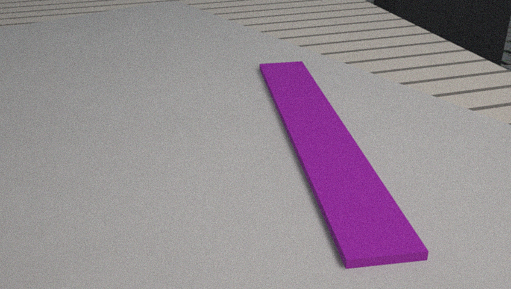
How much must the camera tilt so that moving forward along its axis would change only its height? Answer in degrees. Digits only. 62
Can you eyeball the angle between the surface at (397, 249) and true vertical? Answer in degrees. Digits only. 90
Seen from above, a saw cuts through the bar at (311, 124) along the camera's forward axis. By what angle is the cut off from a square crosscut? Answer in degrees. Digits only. 82
